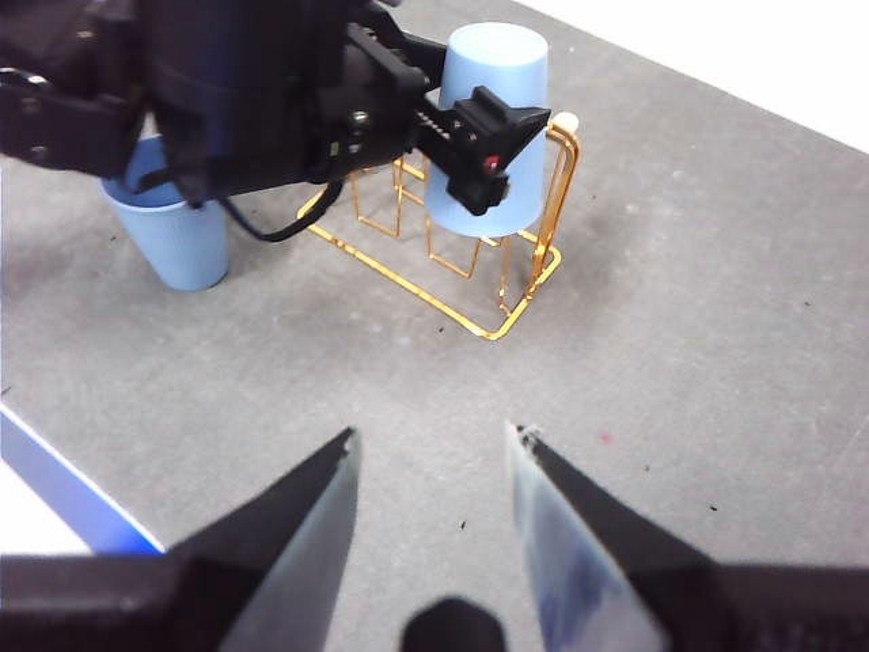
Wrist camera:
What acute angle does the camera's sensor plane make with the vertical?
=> 55°
